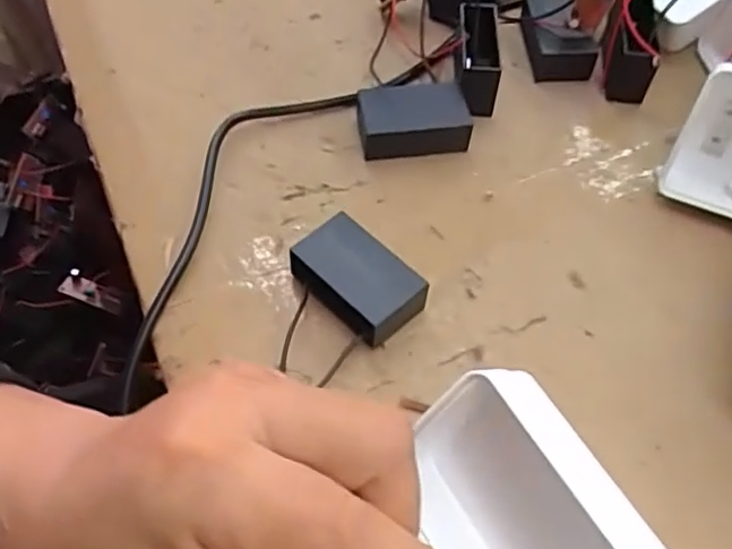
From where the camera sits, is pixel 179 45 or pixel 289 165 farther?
pixel 179 45

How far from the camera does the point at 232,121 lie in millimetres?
309

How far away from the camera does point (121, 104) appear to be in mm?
325

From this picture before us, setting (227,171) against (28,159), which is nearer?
(227,171)

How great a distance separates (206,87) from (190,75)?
0.044ft

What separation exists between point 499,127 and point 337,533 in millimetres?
229

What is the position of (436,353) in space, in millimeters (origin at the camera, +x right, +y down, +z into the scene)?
(27, 30, 259)

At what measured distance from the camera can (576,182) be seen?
30.3 cm

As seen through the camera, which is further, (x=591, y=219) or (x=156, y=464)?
(x=591, y=219)

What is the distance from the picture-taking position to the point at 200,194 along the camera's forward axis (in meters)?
0.29

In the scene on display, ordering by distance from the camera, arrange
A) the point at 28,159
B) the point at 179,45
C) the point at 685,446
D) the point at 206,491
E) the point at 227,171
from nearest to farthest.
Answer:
the point at 206,491
the point at 685,446
the point at 227,171
the point at 179,45
the point at 28,159

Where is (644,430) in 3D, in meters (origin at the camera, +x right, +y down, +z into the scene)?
(0.098, 0.055, 0.241)

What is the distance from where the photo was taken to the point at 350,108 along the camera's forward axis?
12.87 inches

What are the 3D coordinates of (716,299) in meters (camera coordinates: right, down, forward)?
(0.140, 0.010, 0.273)

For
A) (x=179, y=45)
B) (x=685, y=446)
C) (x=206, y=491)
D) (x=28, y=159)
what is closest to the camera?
(x=206, y=491)

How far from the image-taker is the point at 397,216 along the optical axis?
0.966ft

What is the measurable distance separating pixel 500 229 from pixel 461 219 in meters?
0.02

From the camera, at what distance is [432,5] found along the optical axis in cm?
36.0

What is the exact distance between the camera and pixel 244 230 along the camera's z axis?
28.6cm

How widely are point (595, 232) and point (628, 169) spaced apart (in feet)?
0.14

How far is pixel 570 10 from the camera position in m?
0.33

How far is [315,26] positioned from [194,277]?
0.17 m

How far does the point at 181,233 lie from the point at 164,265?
0.02 m
